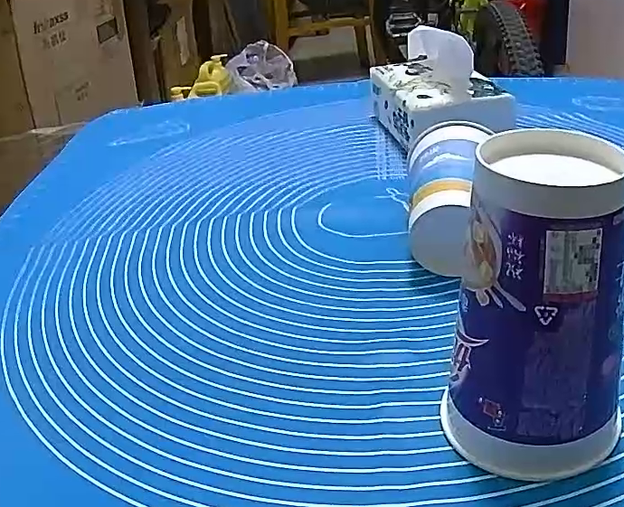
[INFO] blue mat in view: YES.
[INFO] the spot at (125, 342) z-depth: 37.2 centimetres.
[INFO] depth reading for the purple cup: 22.2 centimetres.
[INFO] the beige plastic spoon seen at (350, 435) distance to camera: No beige plastic spoon in this image.
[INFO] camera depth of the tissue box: 52.6 centimetres.
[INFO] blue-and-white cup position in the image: (442, 191)
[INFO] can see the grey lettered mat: NO.
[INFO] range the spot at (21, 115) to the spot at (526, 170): 107.7 centimetres.
